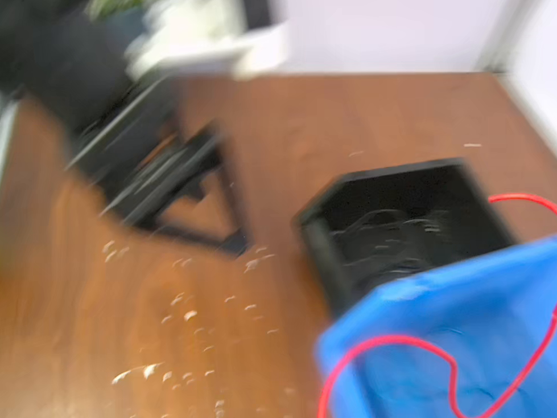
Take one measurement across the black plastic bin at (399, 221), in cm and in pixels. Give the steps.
True size ≈ 18.3 cm
Opposite edges: (310, 258), (478, 189)
Size in the image = √((478 − 310)² + (258 − 189)²) = 182 px
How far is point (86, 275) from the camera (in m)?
0.35
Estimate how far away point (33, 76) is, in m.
0.18
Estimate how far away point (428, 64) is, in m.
0.65
